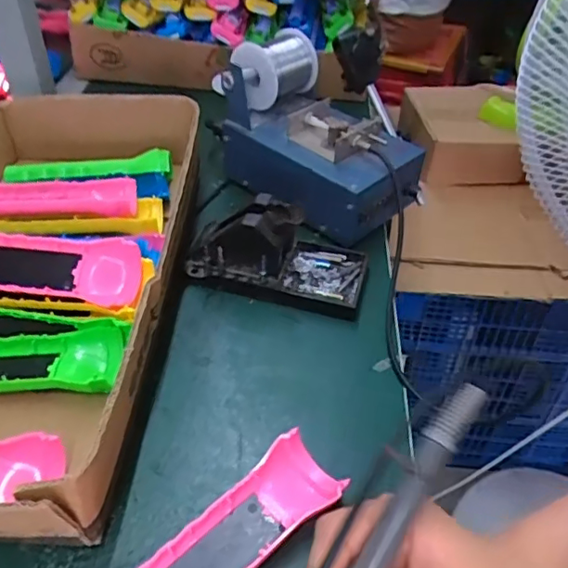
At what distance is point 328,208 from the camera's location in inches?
21.14

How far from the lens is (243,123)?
0.575m

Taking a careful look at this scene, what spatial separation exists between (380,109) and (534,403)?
676 millimetres

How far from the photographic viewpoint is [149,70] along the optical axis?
77.4 cm

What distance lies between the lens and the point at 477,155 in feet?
3.140

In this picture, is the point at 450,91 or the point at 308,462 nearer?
the point at 308,462

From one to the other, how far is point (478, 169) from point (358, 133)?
504 mm

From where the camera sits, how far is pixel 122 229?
19.26 inches

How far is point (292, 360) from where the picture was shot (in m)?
0.451

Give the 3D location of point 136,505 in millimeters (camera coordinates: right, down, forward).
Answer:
(-92, 139, 359)

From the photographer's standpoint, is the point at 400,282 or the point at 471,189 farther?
the point at 471,189

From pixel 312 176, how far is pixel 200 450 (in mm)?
271

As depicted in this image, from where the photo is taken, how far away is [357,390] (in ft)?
1.433

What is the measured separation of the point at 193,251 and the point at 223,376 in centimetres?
12.9

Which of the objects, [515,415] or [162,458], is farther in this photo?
[515,415]

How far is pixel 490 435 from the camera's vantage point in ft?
3.537

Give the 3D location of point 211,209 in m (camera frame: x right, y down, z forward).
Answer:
(-0.081, -0.083, 0.633)

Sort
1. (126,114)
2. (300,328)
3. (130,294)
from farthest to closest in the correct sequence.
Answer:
(126,114), (300,328), (130,294)

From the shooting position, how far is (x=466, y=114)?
106.2 centimetres

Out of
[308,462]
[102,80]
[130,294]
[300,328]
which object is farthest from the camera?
[102,80]

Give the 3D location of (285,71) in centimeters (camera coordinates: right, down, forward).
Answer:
(0.1, -21.7, 57.6)

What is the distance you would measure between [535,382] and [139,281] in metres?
0.794

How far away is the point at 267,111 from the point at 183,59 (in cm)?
22.5
